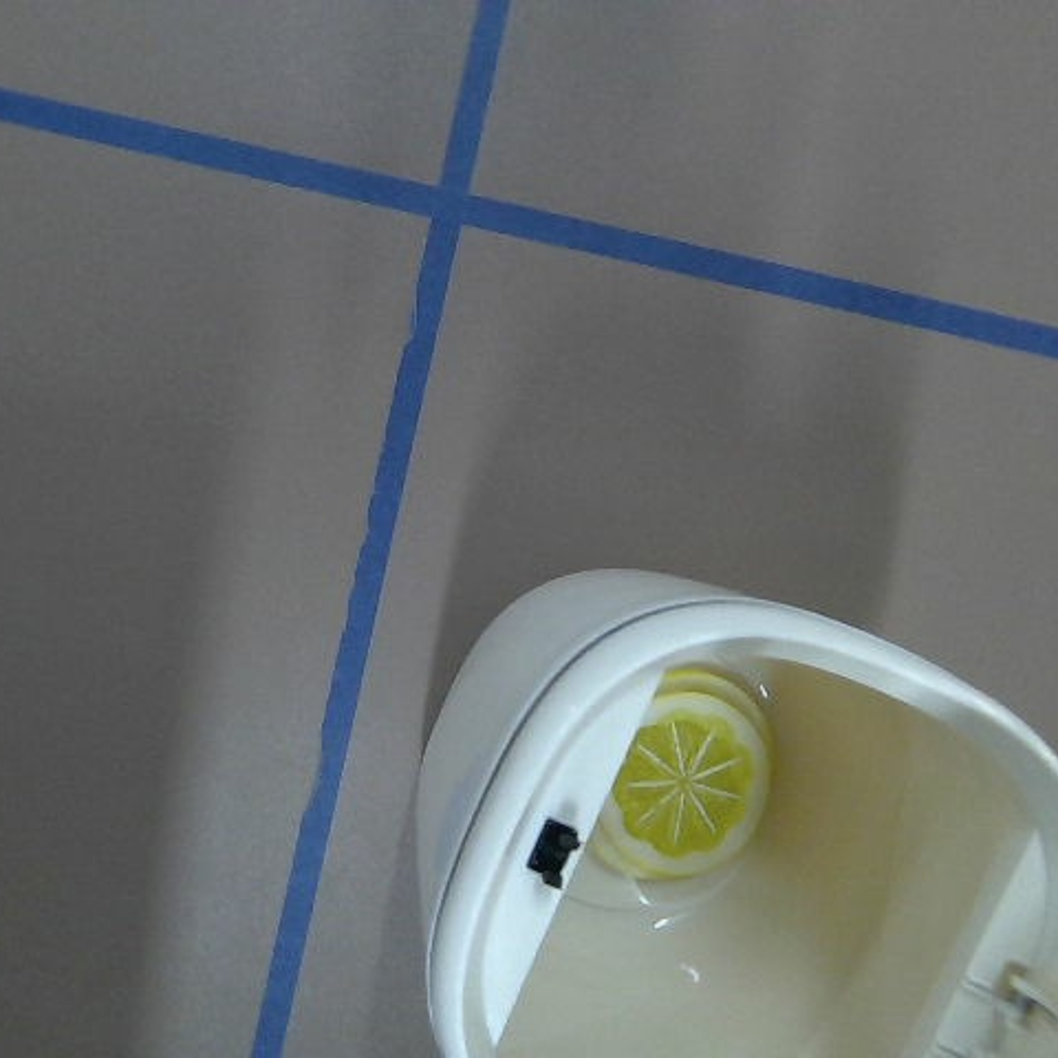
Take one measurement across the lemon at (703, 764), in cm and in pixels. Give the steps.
Physical size ≈ 7.1 cm
Endpoints: (649, 878), (740, 689)
Size in pixels = √((740 − 649)² + (878 − 689)²) = 210 px
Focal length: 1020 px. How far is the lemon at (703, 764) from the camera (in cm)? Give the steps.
Distance from the camera = focal length × physical size ÷ size in pixels = 1020 × 7.1 ÷ 210 = 34.5 cm
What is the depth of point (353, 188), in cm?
33.4
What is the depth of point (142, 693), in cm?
34.3
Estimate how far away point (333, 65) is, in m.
0.331
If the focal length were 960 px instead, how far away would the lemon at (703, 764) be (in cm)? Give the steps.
Distance from the camera = focal length × physical size ÷ size in pixels = 960 × 7.1 ÷ 210 = 32.5 cm
